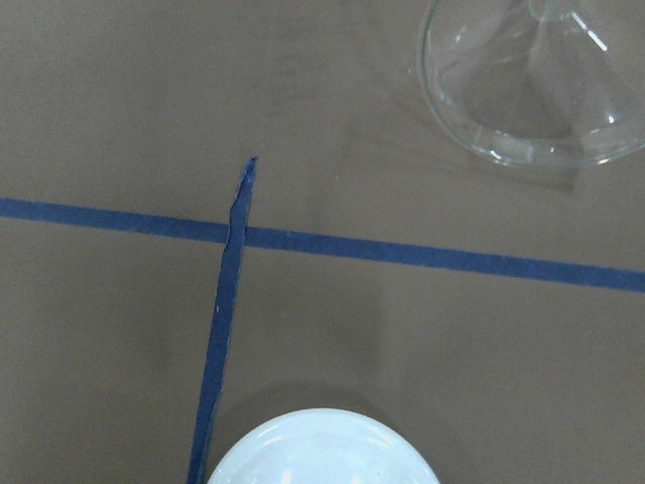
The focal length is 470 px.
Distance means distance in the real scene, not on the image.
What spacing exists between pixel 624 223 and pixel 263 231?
0.173 metres

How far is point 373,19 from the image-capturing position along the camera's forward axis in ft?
0.796

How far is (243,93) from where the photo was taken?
23.9cm

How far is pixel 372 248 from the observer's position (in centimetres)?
22.5

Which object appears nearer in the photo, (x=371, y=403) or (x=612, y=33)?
(x=371, y=403)

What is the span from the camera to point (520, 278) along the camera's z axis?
22.1cm

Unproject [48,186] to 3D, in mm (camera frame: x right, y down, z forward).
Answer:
(-138, -29, 236)

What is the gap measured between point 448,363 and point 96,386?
16.6cm

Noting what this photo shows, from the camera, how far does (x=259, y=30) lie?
0.244 meters

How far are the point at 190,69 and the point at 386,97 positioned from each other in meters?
0.102

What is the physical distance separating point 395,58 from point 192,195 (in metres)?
0.124

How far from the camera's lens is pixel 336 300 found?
8.75 inches

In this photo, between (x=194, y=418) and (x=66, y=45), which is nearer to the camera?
(x=194, y=418)

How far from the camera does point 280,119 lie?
0.775 feet

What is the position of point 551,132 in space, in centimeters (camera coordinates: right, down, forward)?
(11.3, -5.5, 23.0)

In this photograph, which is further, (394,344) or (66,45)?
(66,45)

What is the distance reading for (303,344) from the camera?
0.220 meters

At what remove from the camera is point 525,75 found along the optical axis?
0.234 metres

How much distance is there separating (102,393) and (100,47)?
0.176m

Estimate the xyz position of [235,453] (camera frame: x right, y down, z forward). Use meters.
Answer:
(-0.038, 0.091, 0.203)

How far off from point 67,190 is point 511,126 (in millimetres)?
224
